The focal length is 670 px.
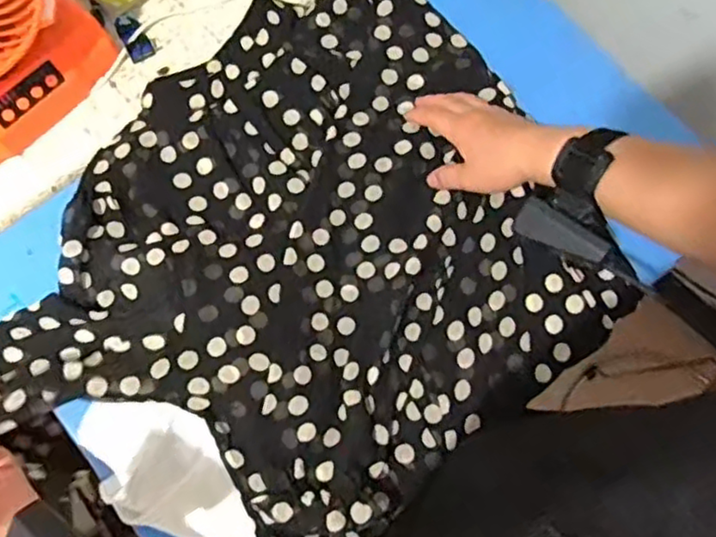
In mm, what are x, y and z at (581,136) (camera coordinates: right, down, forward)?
(156, -94, 473)

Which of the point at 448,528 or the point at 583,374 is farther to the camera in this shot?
the point at 583,374

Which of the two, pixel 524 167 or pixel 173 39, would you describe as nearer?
pixel 524 167

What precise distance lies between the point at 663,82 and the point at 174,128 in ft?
2.52

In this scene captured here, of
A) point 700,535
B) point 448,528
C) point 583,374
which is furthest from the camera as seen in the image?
point 583,374

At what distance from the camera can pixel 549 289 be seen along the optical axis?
595mm

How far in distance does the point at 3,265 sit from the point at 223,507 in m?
0.28

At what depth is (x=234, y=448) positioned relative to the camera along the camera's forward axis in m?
0.53

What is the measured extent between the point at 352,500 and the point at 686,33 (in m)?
0.78

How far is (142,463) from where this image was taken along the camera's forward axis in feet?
1.74

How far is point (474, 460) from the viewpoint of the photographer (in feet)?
1.82

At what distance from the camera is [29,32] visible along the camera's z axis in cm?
51.1

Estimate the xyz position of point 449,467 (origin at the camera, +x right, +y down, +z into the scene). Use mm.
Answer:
(73, 159, 553)

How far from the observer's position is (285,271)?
0.56 m

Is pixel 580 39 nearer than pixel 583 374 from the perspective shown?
Yes

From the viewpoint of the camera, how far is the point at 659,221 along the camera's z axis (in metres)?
0.44

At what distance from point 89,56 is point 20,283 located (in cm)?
22.0

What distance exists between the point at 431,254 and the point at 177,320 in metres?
0.22

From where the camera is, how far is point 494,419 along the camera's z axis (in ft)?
1.85

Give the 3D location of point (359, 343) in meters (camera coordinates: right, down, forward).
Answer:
(0.000, 0.061, 0.567)

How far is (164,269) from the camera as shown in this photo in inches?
21.43

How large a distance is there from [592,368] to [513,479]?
896 mm

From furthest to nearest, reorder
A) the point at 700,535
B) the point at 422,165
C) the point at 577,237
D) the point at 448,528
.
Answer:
1. the point at 422,165
2. the point at 448,528
3. the point at 577,237
4. the point at 700,535
